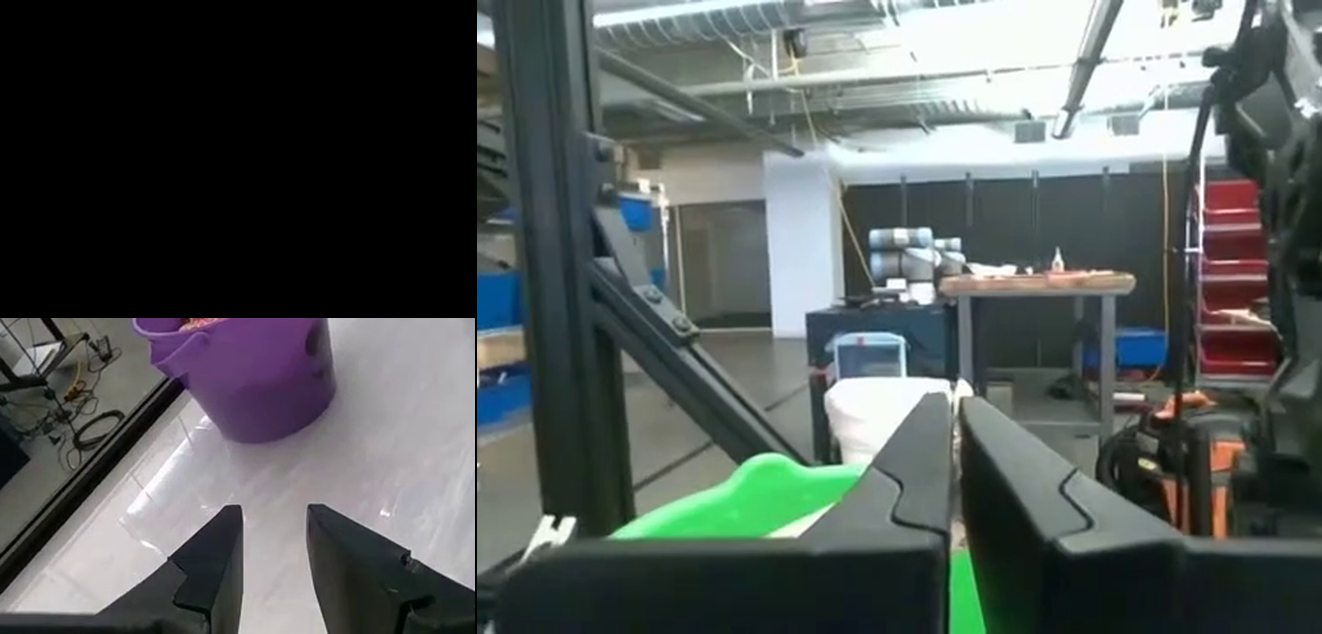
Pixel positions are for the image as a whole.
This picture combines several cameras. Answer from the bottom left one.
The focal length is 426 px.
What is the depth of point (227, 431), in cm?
34.0
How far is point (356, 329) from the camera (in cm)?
40.0
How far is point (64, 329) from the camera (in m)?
3.312
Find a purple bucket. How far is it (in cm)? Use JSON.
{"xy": [250, 342], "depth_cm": 26.5}
